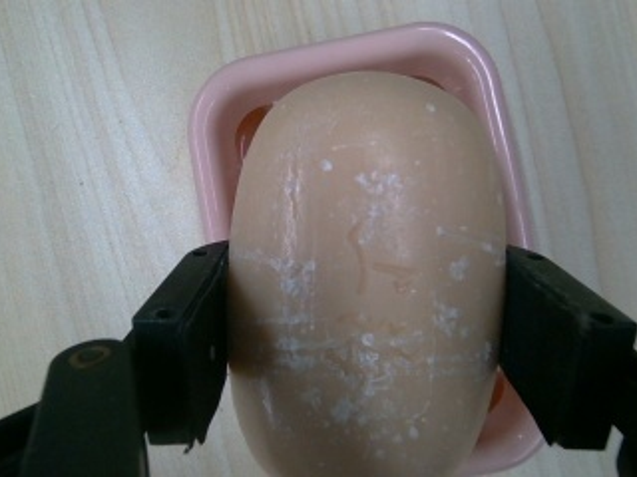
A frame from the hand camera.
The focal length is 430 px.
### please estimate depth for the surface at 0,235
Measure in inches.
6.0 inches

### please estimate depth for the pink ribbed soap dish at 345,48
Measure in inches.
4.6 inches

### please estimate depth for the surface at 50,158
Measure in inches.
6.0 inches

